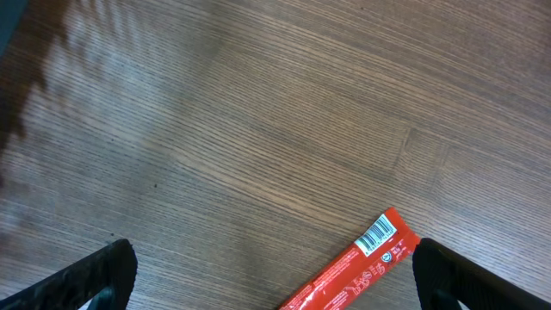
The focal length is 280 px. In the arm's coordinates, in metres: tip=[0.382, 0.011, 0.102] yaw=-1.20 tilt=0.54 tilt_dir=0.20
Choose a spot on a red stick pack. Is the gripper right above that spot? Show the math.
Red stick pack: at (389, 241)
Spot straight below the gripper: (260, 211)
Gap right in the picture ~ 0.098 m
Gap up in the picture ~ -0.022 m
Picture right, in the arm's axes = (cos(yaw), sin(yaw)) = (cos(-1.20), sin(-1.20)) = (0.362, -0.932)
Picture up, in the arm's axes = (-sin(yaw), cos(yaw)) = (0.932, 0.362)
Move = gap right * picture right + gap up * picture up = 0.098 * (0.362, -0.932) + (-0.022) * (0.932, 0.362) = (0.015, -0.099) m
New position = tip + move = (0.382, 0.011) + (0.015, -0.099) = (0.397, -0.088) m
Distance to move = sqrt(0.015**2 + (-0.099)**2) = 0.100 m
Lined up (within 0.02 m)? 0.100 >= 0.02, so no
